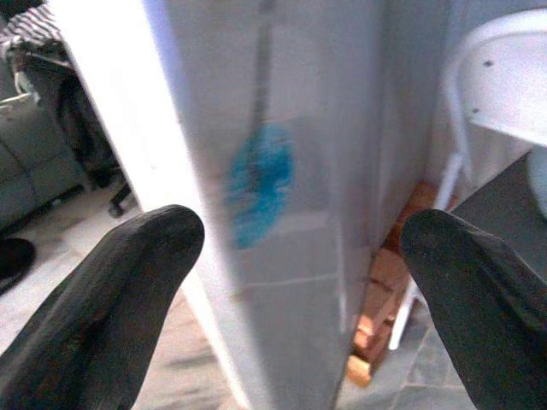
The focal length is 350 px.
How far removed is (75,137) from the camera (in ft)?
3.50

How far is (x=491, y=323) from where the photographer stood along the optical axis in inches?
2.57

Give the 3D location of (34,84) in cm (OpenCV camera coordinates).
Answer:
(-72.1, -35.9, 103.1)

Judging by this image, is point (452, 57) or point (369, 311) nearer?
point (452, 57)

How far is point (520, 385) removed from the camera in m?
0.06

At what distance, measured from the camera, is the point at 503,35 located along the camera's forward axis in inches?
13.65

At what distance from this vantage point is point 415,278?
98 millimetres

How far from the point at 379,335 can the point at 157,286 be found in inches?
30.74

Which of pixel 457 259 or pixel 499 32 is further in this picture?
pixel 499 32

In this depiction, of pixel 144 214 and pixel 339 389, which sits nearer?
pixel 144 214

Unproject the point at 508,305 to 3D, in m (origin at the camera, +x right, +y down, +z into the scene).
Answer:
(0.041, 0.018, 0.061)

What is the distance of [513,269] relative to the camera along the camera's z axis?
0.217ft

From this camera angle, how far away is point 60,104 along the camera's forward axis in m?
1.03

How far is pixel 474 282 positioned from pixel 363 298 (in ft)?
2.28

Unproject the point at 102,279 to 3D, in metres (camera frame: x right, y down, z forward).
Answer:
(-0.032, 0.014, 0.063)

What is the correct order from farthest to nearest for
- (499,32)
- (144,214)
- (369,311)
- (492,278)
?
(369,311) > (499,32) > (144,214) > (492,278)

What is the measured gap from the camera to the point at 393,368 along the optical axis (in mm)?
778

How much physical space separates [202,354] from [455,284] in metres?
0.90

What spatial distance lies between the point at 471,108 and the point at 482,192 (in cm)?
20.3

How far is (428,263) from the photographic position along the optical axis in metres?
0.09

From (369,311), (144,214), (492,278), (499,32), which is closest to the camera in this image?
(492,278)

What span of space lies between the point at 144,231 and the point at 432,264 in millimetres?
70

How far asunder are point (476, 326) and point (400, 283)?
72.4 cm
